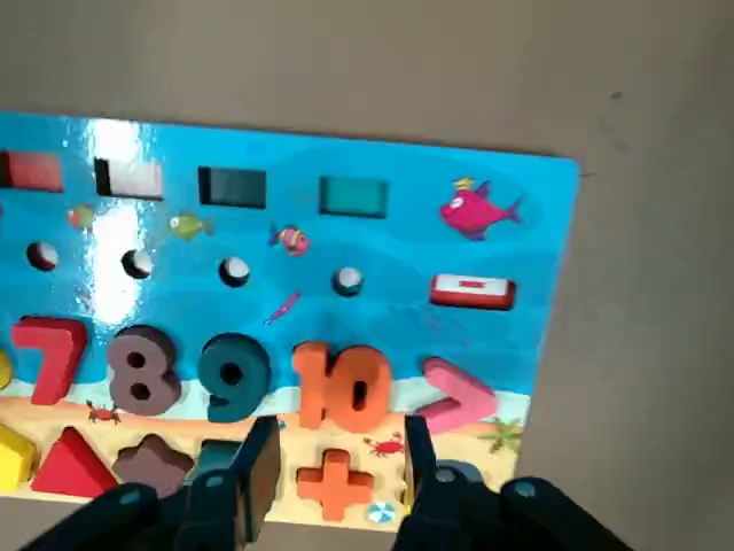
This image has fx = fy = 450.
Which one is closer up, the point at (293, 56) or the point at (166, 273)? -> point at (293, 56)
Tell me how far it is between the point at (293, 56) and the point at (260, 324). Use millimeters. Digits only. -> 109
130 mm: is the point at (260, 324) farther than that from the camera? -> yes
